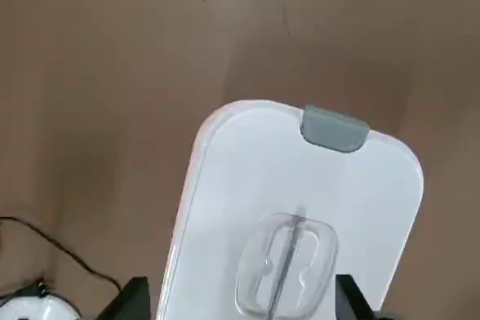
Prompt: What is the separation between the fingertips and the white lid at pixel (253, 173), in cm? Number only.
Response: 15.8

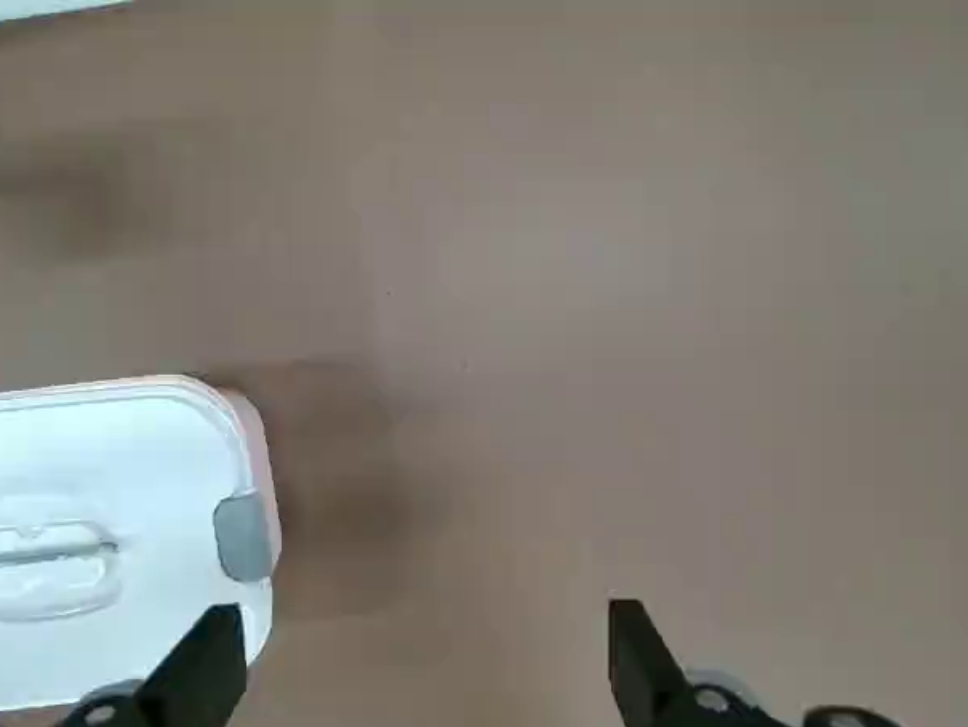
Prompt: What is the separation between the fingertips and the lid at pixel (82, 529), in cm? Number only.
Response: 41.4

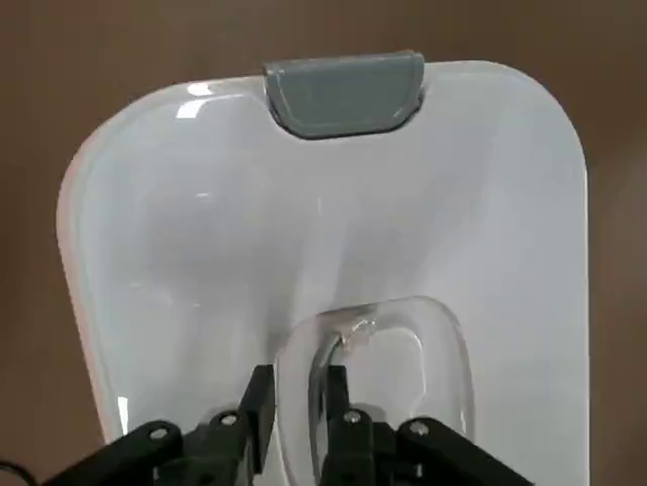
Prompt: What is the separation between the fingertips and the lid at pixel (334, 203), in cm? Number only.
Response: 7.3

